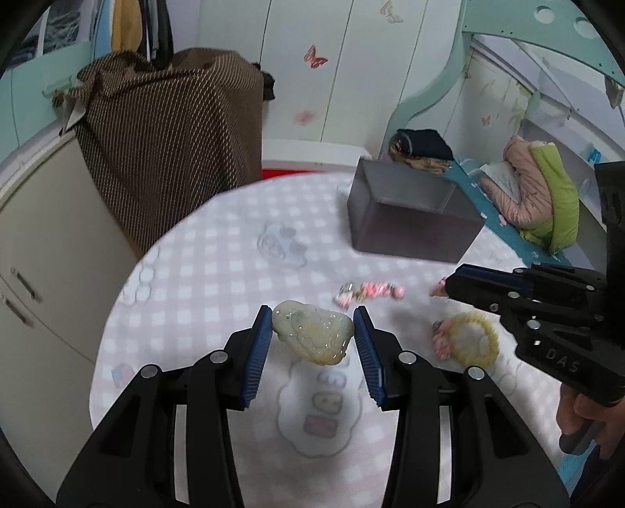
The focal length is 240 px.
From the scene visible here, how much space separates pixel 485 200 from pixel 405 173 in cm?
121.1

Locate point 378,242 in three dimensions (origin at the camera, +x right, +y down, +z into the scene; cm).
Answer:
(6.7, -0.9, 23.8)

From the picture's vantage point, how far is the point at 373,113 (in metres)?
1.181

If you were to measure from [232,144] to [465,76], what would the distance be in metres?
1.461

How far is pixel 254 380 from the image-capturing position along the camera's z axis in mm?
76

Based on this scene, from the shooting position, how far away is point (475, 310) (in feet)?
0.704

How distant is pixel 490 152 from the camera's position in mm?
1335

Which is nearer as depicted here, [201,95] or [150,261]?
[150,261]

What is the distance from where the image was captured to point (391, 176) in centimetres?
27.9

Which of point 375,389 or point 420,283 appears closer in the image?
point 375,389

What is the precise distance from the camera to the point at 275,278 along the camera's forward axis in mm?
212

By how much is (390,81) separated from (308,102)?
47.9 centimetres

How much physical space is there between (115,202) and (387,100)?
54.63 inches

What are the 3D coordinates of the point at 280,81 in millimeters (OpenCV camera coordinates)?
(-168, -876, 1004)

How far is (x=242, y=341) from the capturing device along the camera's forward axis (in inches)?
3.45

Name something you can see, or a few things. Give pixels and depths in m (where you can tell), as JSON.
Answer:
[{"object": "pink charm chain", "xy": [367, 292]}, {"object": "round table", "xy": [219, 274], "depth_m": 0.205}, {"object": "pale green jade pendant", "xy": [313, 332], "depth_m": 0.114}, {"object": "yellow bead bracelet", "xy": [473, 342]}, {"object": "brown dotted cloth", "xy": [168, 149], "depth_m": 0.490}]

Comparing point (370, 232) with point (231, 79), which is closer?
point (370, 232)

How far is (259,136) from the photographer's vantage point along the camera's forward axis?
0.863 meters
